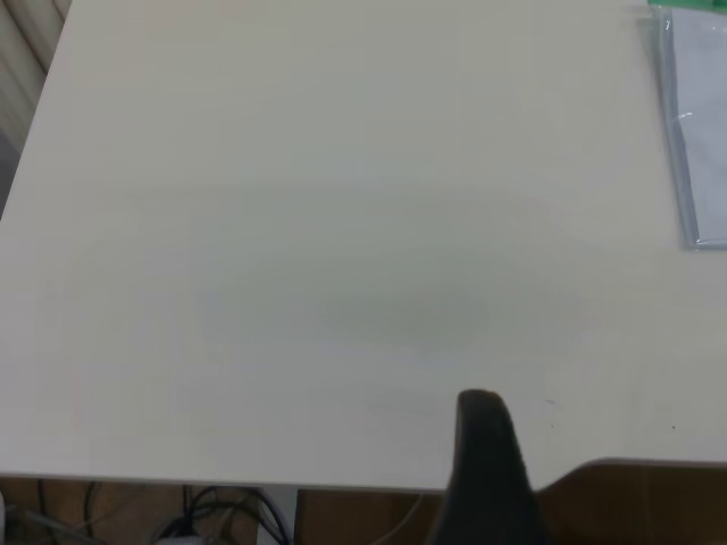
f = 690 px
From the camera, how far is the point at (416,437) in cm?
45.7cm

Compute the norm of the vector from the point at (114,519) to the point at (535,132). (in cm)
98.0cm

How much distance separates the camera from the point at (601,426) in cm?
45.7cm

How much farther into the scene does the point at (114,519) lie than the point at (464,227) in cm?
64.8cm

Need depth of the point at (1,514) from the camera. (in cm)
114.4cm

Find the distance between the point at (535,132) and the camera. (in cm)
56.9cm

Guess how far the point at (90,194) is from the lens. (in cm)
55.0cm

